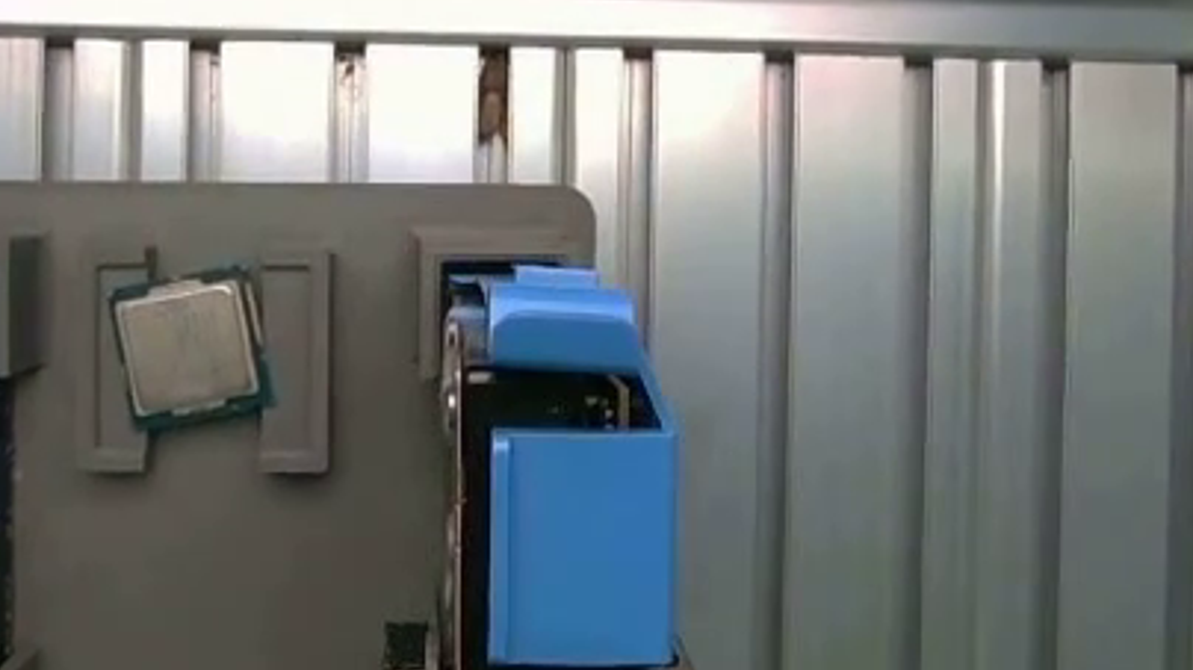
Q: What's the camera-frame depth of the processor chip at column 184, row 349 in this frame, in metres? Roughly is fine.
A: 0.30 m.
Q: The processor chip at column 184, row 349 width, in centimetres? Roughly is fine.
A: 4 cm.
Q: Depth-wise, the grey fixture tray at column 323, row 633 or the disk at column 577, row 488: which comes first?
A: The disk.
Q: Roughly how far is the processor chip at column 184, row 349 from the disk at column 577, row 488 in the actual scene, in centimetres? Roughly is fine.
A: 20 cm.
